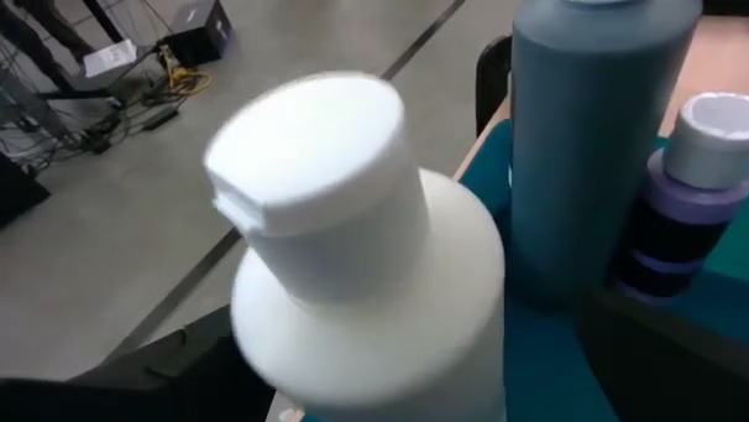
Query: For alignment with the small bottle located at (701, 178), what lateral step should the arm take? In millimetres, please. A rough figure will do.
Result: 92 to the right
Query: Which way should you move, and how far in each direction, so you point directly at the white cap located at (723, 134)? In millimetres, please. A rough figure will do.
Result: 90 to the right, then 40 up
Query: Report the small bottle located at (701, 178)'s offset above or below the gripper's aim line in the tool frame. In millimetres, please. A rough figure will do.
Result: 25 up
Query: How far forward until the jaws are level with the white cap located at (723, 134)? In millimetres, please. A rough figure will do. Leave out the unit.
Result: 28
